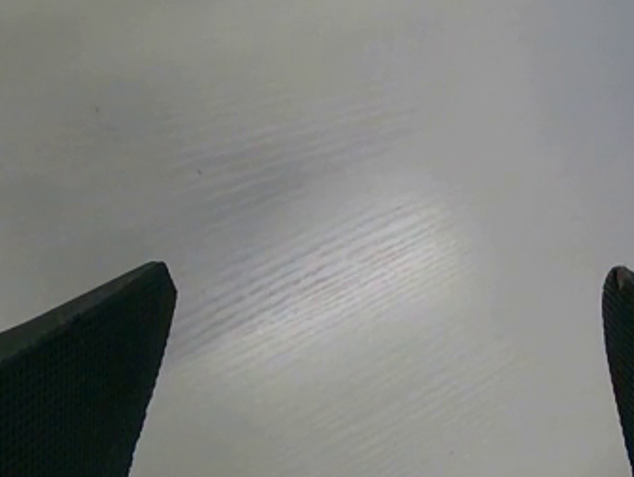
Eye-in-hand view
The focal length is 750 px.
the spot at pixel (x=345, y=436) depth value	12.4 inches
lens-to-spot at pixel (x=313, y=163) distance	11.0 inches
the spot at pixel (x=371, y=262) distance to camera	12.0 inches
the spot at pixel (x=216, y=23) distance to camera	9.8 inches
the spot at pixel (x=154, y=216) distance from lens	9.9 inches
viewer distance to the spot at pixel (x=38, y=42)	8.8 inches
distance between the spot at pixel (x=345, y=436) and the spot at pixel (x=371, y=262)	2.9 inches
